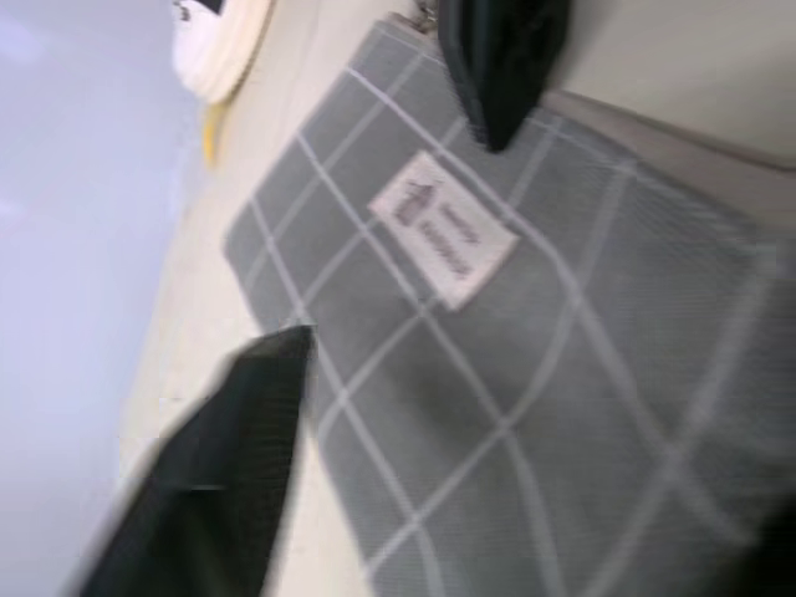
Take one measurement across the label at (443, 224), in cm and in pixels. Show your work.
True span ≈ 2.4 cm
Edge pixels: (412, 259), (471, 195)
Span in pixels = √((471 − 412)² + (259 − 195)²) = 87 px
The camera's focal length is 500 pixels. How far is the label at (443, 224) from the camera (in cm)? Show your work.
Distance from the camera = focal length × true span / span in pixels = 500 × 2.4 / 87 = 13.8 cm
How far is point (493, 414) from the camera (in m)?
0.103
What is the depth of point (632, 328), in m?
0.086
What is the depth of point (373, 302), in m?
0.143
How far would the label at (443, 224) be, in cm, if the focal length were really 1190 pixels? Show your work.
Distance from the camera = focal length × true span / span in pixels = 1190 × 2.4 / 87 = 32.8 cm
